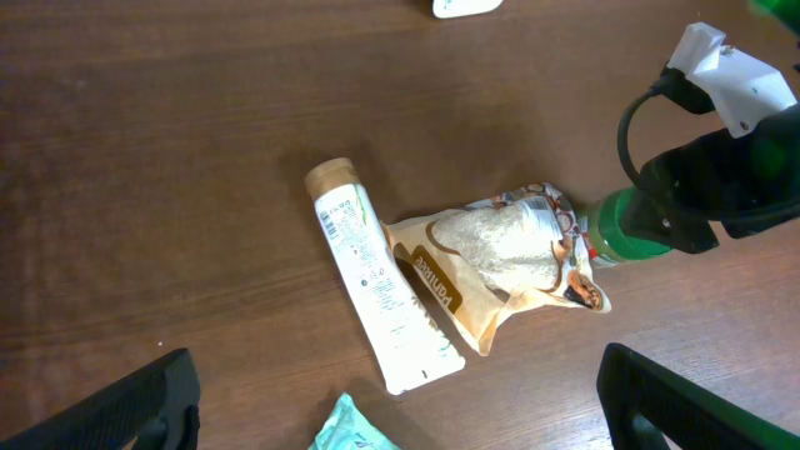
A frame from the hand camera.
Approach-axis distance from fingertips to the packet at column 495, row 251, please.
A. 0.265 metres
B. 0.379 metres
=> A
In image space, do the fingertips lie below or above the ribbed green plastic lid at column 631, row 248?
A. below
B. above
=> A
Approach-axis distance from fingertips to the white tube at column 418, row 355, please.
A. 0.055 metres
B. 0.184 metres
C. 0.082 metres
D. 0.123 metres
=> B
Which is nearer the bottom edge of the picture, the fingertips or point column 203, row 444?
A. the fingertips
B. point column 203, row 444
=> B
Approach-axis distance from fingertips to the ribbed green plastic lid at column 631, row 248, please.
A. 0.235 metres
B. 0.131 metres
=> A
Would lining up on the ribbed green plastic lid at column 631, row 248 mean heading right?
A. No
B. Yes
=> B
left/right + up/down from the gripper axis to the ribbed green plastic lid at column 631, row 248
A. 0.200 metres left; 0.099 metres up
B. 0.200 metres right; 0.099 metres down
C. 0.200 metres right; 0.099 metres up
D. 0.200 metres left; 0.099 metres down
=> B
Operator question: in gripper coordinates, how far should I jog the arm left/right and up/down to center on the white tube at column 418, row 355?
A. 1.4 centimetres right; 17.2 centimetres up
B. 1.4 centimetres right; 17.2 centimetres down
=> B
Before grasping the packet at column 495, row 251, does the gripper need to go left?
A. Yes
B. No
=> B
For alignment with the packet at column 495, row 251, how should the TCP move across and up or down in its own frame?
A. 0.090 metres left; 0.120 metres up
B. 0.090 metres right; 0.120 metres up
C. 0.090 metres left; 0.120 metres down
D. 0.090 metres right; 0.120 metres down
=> D
